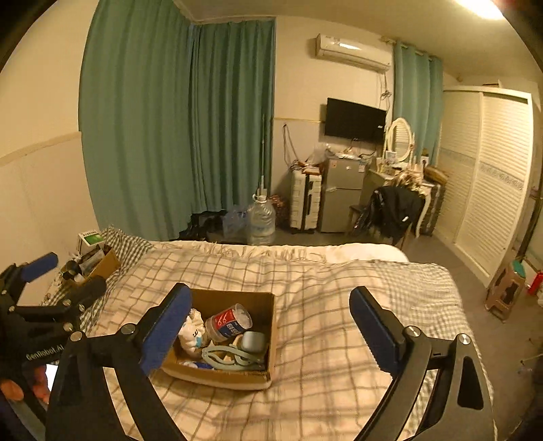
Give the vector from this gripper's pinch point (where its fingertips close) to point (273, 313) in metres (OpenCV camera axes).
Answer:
(0.002, 0.128, 0.249)

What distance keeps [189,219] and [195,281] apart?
6.189 feet

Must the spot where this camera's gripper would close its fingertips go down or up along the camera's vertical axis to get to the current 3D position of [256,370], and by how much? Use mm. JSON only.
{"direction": "down", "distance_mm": 235}

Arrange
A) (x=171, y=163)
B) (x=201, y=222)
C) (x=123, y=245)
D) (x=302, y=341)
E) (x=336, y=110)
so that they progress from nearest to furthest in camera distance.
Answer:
(x=302, y=341) < (x=123, y=245) < (x=171, y=163) < (x=336, y=110) < (x=201, y=222)

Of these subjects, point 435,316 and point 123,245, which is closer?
point 435,316

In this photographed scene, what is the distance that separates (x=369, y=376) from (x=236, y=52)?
270.2 centimetres

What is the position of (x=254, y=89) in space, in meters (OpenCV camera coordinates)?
(-0.183, -1.508, 1.922)

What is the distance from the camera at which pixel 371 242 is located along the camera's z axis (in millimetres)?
1530

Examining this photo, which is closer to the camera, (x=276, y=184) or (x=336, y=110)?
(x=336, y=110)

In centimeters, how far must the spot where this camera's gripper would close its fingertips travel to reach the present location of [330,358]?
31.9

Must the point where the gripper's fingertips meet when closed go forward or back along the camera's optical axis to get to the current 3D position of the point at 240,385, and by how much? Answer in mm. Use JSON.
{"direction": "forward", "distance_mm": 162}

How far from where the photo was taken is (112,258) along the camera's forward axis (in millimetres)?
591

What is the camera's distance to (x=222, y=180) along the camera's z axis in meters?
2.416

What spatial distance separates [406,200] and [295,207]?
3.600 ft

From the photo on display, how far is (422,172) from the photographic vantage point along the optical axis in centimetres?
212.1

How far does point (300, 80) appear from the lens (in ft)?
6.093

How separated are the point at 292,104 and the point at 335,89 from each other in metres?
0.524

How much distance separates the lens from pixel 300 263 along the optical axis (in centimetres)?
70.3

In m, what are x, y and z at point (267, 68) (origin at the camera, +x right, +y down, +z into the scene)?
(-0.046, -1.735, 1.804)

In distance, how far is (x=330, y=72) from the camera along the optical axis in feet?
5.851

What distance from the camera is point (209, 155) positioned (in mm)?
2257

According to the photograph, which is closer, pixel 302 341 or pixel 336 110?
pixel 302 341

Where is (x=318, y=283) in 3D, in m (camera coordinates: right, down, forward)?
(0.125, 0.150, 0.541)

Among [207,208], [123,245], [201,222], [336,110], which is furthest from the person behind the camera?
[207,208]

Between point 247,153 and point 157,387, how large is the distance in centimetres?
232.5

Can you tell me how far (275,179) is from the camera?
2384mm

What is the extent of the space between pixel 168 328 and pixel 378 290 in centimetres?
50.5
